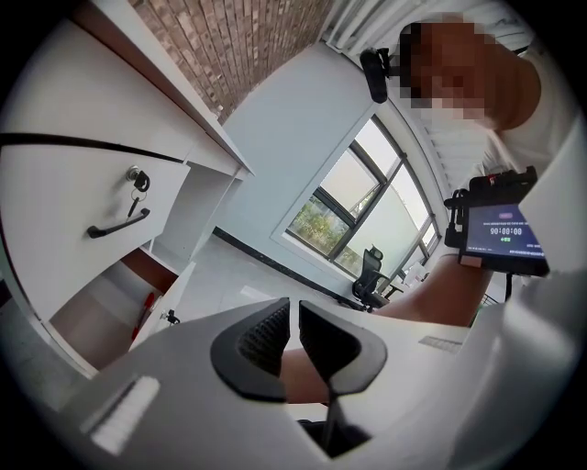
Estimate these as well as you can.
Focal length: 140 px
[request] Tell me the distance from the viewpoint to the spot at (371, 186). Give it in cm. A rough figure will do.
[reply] about 194 cm
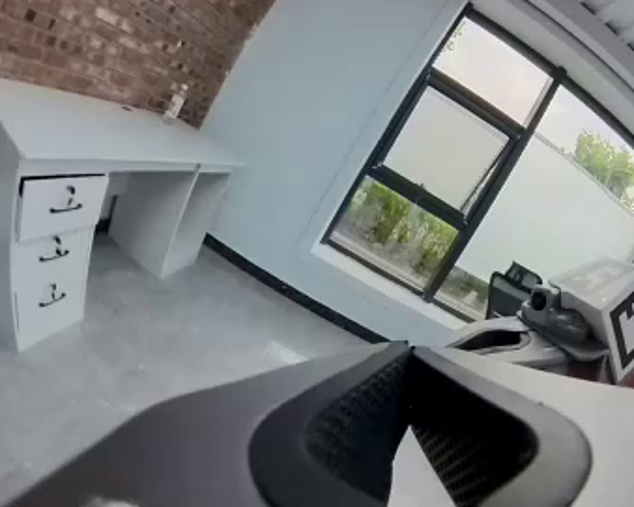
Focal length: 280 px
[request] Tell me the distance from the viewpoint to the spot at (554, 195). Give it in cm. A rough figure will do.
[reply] about 169 cm
